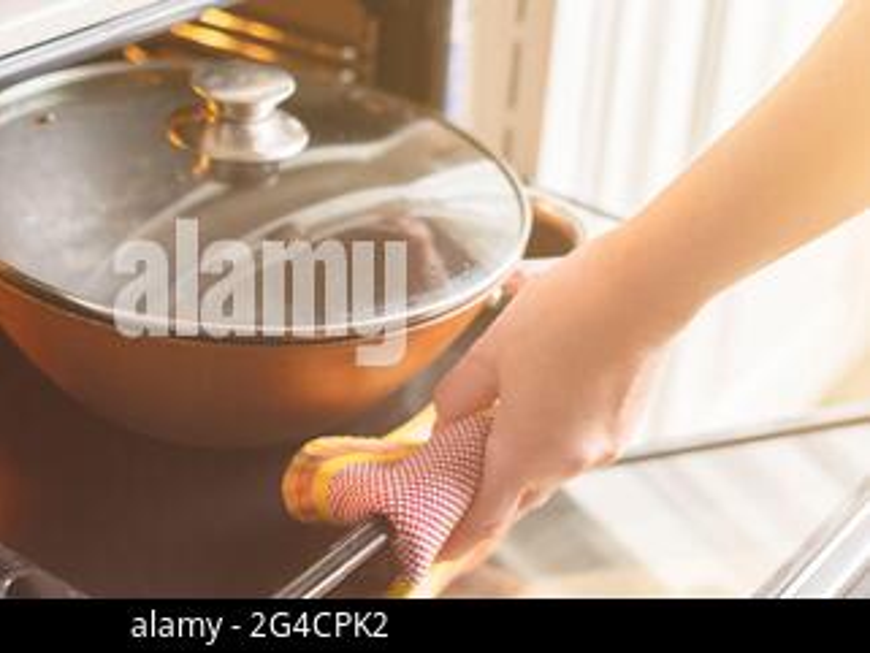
How wide does the lid knob near [245, 115] measure (m)? Digits only.

0.05

Where along the depth axis is the glass lid, counting from the camera (m)? Digits only.

1.25

What depth does the camera see the copper pot at (m)? Digits only.

1.26

